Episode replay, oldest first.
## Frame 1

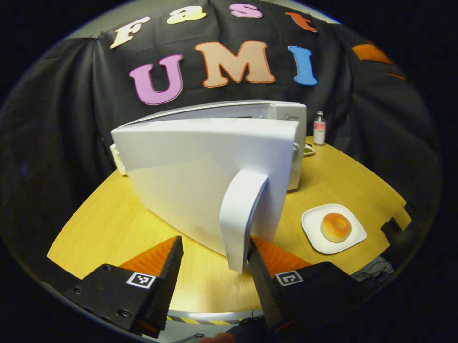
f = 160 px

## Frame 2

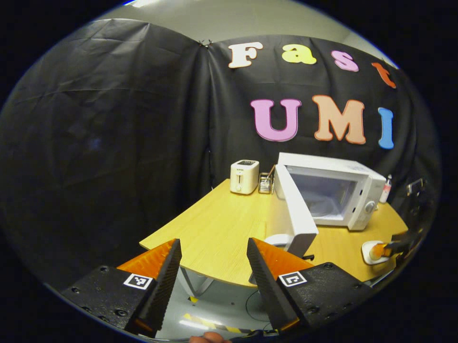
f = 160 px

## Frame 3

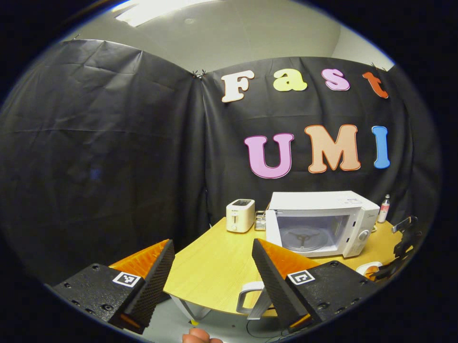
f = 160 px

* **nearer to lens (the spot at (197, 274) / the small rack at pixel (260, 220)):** spot at (197, 274)
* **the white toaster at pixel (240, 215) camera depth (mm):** 703
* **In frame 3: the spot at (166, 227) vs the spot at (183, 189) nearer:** spot at (166, 227)
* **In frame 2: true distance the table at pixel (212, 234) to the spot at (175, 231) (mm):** 126
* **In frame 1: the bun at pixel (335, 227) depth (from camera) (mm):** 209
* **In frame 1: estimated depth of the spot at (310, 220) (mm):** 258
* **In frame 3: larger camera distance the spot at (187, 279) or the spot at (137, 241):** spot at (137, 241)
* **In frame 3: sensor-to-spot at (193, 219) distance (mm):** 975
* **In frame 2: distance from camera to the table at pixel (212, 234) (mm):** 458
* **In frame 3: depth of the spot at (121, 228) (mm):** 480
